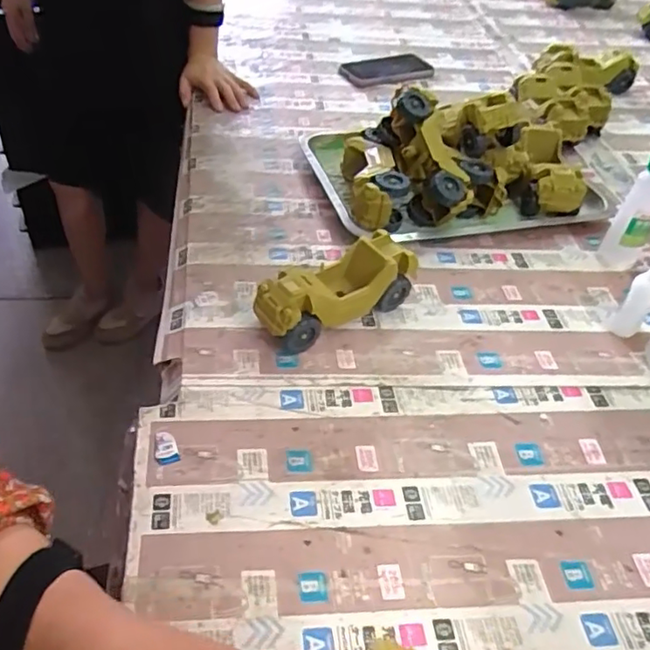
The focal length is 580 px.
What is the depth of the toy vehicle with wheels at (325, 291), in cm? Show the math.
Edge pixels: (262, 326), (415, 254)
True size ≈ 16.2 cm
Apparent size = √((415 - 262)² + (326 - 254)²) = 169 px
Depth = focal length · true size / apparent size = 580 · 16.2 / 169 = 55.6 cm
